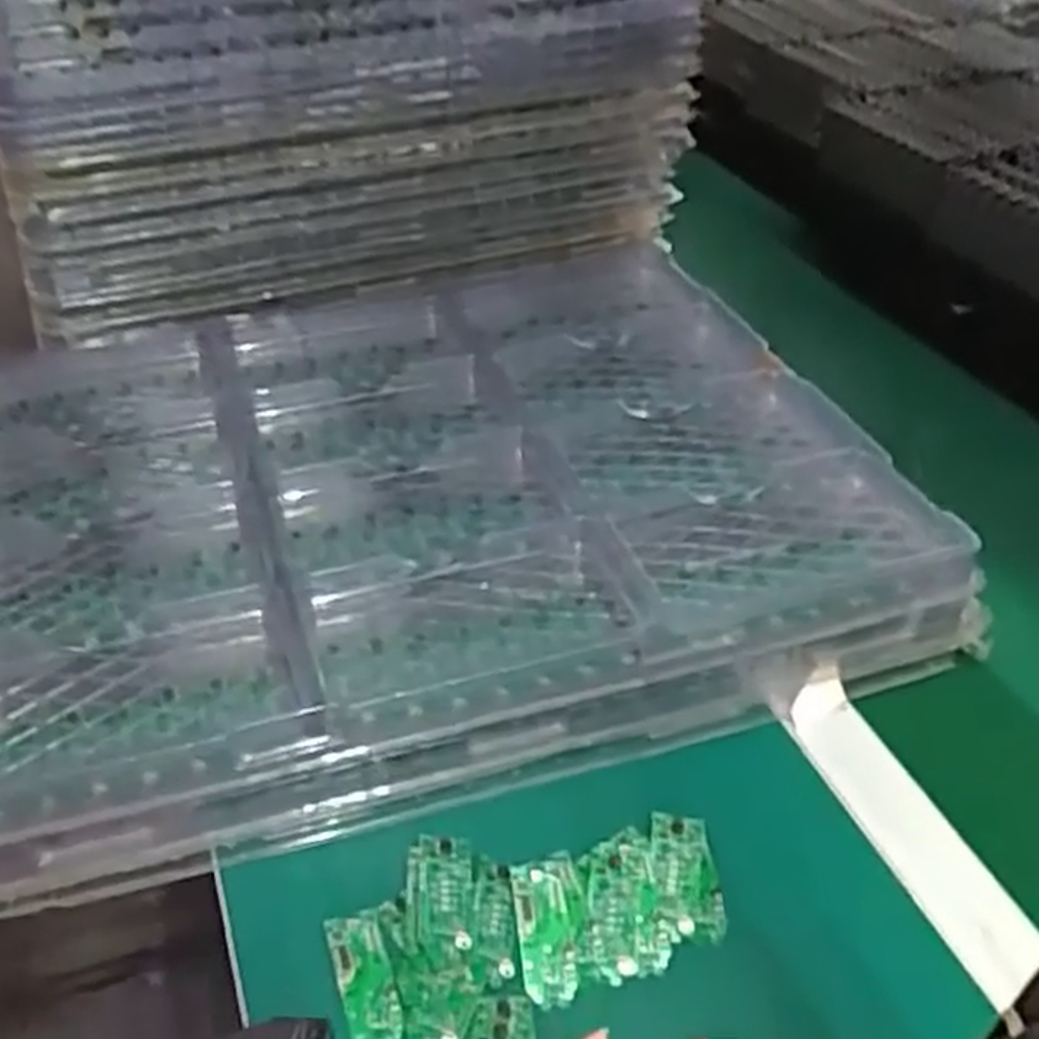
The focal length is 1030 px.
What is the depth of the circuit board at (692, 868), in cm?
47.4
